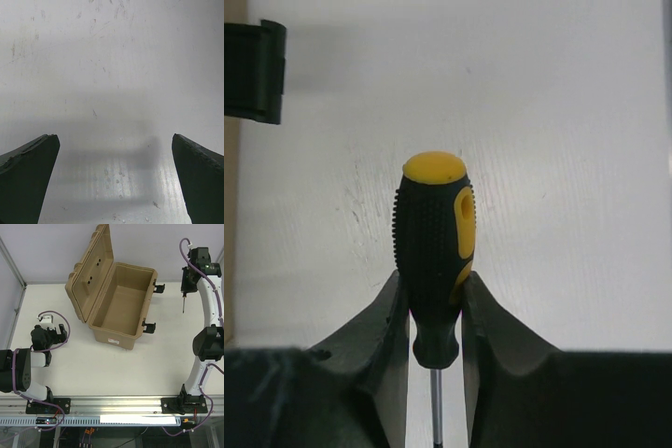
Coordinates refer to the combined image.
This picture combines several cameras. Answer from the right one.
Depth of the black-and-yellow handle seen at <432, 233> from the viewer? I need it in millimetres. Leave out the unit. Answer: 115
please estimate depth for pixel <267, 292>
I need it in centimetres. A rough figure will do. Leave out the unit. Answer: 38
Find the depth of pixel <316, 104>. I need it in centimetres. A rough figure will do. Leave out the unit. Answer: 34
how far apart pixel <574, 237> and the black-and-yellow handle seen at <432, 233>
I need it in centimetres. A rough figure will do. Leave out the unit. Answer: 29
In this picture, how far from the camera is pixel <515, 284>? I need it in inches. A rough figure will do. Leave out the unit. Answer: 15
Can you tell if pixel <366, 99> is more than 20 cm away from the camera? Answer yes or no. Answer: yes
